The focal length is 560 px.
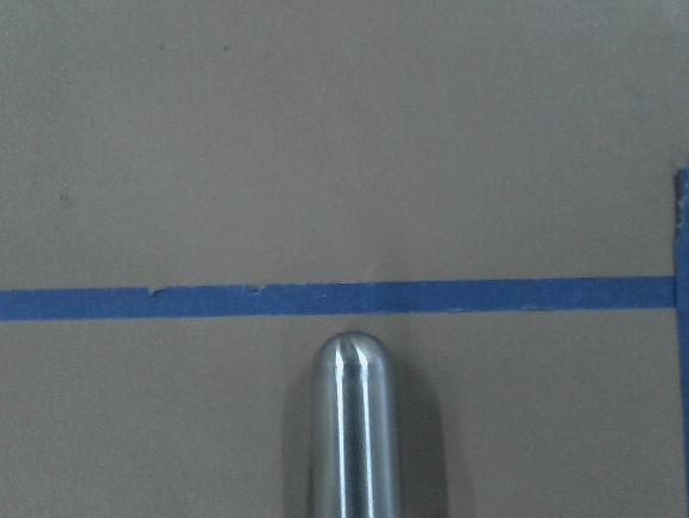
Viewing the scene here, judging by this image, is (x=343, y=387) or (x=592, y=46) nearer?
(x=343, y=387)

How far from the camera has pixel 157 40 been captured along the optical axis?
0.609ft

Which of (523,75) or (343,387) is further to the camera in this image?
(523,75)

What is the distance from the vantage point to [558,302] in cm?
17.3

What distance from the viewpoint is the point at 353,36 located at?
7.23 inches

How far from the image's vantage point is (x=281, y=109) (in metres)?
0.182

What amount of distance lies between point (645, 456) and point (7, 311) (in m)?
0.204

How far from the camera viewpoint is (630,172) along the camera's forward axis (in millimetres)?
176

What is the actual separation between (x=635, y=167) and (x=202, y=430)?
15.9 centimetres

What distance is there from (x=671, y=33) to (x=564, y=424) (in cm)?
13.0

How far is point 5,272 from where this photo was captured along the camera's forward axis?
17.9 centimetres

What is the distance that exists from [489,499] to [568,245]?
82mm

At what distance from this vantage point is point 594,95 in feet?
0.588

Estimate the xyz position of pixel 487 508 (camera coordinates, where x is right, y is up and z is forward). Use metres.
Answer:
(0.043, -0.076, 0.167)

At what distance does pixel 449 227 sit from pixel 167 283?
0.299ft

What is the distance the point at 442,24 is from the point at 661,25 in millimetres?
71

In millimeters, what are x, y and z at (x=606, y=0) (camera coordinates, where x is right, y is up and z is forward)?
(85, 84, 182)

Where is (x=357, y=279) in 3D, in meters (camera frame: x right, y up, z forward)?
(0.004, -0.006, 0.176)

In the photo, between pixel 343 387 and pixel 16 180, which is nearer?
pixel 343 387

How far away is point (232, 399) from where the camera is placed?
173 mm

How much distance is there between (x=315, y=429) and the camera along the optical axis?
0.162 meters
